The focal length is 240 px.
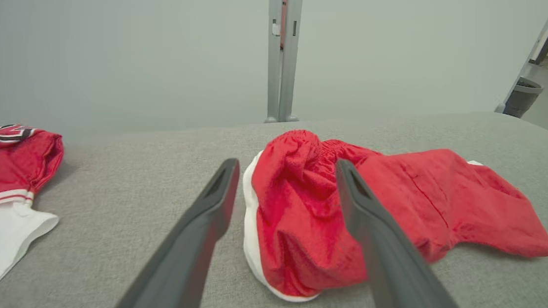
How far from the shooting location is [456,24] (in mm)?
698

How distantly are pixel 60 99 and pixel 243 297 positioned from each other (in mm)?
664

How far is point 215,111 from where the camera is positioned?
676mm

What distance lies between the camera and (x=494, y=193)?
0.244 m

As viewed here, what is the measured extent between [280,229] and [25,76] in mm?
701

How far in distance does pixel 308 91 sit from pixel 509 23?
29.11 inches

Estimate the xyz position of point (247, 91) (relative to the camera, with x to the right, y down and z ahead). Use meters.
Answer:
(-0.073, -0.177, 0.668)

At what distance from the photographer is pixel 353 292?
0.181m

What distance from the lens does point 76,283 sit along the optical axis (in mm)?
181

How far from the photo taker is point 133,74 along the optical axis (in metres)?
0.572

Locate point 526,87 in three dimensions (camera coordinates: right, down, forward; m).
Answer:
(1.091, -0.288, 0.953)

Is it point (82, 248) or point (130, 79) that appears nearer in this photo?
point (82, 248)

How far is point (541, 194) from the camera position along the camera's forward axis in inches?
10.93

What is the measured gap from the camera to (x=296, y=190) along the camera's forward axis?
18.6 centimetres

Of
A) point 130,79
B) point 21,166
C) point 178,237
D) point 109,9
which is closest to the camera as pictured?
point 178,237

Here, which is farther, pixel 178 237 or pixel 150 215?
pixel 150 215

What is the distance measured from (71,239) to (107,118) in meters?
0.503

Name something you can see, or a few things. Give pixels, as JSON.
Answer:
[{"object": "garment", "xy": [415, 204]}]
